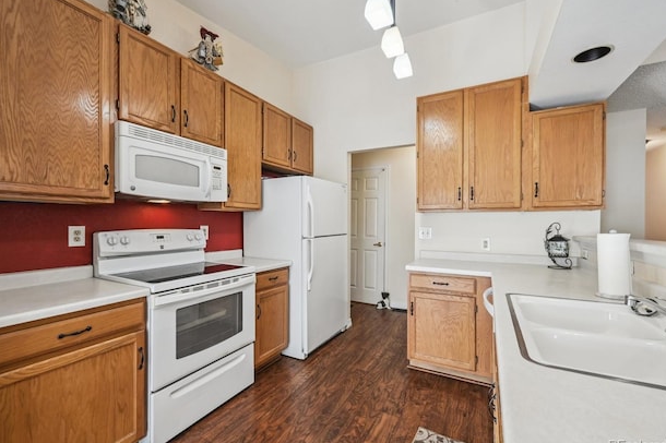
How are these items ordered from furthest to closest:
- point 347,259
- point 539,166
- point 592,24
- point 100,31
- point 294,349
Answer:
1. point 347,259
2. point 294,349
3. point 539,166
4. point 100,31
5. point 592,24

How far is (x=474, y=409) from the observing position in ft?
6.54

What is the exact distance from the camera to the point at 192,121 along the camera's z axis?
2160 millimetres

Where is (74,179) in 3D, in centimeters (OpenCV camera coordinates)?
(-136, -22, 156)

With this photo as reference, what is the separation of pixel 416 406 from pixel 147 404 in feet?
5.39

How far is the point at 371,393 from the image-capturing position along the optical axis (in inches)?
85.8

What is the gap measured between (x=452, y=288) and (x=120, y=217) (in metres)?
2.46

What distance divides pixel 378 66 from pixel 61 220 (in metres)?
3.12

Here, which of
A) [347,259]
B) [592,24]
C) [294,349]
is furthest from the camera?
[347,259]

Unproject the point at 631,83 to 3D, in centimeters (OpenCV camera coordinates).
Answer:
(237, -110, 241)

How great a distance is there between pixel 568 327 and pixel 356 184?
3.47 meters

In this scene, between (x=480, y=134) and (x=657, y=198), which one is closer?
(x=480, y=134)

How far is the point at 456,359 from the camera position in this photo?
2.29 m

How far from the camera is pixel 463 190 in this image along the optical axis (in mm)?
2498

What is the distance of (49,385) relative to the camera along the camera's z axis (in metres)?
1.27

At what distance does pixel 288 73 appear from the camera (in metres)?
3.80

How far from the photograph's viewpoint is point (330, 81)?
3.60m

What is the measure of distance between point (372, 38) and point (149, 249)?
292cm

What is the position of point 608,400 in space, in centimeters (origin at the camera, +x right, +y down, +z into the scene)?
(57, 37, 63)

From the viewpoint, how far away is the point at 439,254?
2868 millimetres

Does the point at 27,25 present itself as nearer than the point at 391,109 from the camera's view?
Yes

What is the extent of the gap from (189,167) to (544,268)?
272 centimetres

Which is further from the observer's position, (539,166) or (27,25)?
(539,166)
